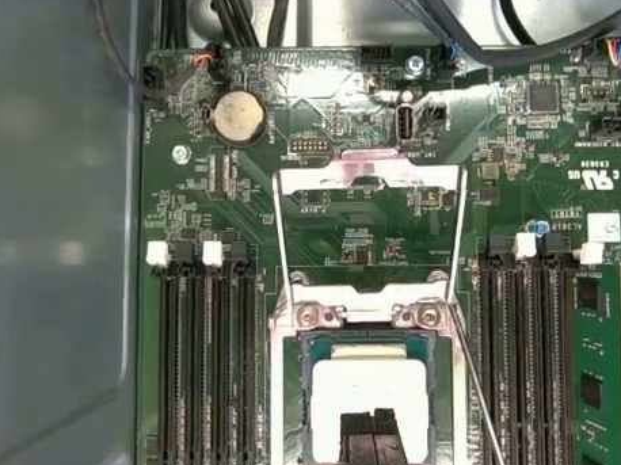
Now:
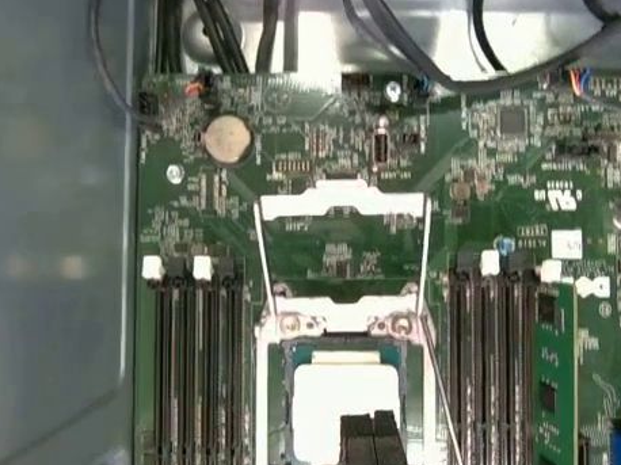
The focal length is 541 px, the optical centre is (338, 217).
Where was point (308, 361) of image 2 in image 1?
[327, 355]
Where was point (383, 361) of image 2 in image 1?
[409, 354]
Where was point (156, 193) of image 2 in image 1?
[161, 175]
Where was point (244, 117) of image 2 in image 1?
[256, 93]
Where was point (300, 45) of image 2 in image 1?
[314, 21]
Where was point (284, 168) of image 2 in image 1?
[299, 148]
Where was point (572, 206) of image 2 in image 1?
[609, 186]
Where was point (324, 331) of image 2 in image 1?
[345, 322]
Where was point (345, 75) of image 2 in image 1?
[364, 48]
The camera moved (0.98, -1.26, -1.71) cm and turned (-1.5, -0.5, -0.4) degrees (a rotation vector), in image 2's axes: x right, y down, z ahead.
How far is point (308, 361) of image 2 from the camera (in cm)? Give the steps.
Match in image 1: (327, 355)
Lens distortion: small
Without the rotation = (327, 355) rotated by (1.5, 0.5, 0.4) degrees = (331, 340)
Shift in x = 331 - 308 = 23 px
Pixels from centre = 331 - 338 = -7 px
Depth = (focal length * move right - pixels from centre * move ahead) / shift = (541 * 0.98 - (-7) * (-1.71)) / 23 = (530.18 - 11.97) / 23 = 518.21 / 23 = 22.5 cm
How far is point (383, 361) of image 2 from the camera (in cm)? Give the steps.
Match in image 1: (409, 354)
Lens distortion: small
Without the rotation = (409, 354) rotated by (1.5, 0.5, 0.4) degrees = (412, 340)
Shift in x = 412 - 383 = 29 px
Pixels from centre = 412 - 338 = 74 px
Depth = (focal length * move right - pixels from centre * move ahead) / shift = (541 * 0.98 - 74 * (-1.71)) / 29 = (530.18 - (-126.54)) / 29 = 656.72 / 29 = 22.6 cm
